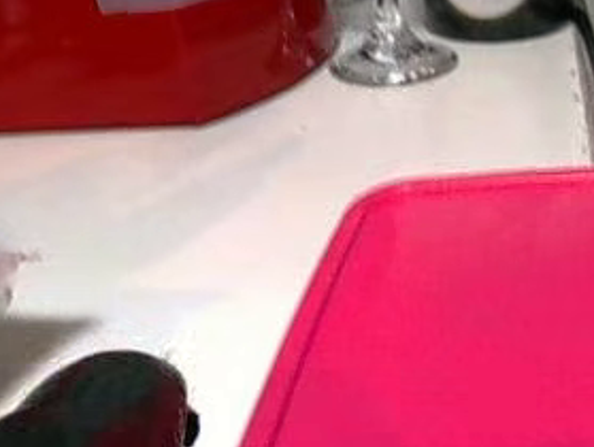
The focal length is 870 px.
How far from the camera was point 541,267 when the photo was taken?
0.136 metres

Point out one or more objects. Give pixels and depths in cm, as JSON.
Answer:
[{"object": "pink lid", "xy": [495, 382], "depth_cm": 11.4}]

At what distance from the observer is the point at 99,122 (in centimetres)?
42.3

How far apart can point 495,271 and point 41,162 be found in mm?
303

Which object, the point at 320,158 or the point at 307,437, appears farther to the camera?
the point at 320,158

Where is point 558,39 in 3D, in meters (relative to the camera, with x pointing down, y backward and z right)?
(-0.098, -0.461, 0.140)

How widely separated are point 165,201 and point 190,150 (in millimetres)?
51

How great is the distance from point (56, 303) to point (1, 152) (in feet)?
0.535

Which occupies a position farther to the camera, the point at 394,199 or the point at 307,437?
the point at 394,199

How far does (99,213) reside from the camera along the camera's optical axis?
1.132 ft

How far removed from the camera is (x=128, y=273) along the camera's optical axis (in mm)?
295

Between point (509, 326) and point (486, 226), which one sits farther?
point (486, 226)

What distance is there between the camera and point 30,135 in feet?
1.432

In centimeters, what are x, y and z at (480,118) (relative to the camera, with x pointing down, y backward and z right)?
(-4.6, -38.0, 8.1)

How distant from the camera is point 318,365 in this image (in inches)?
4.88

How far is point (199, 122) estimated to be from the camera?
0.414 metres

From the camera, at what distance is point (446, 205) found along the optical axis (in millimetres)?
159
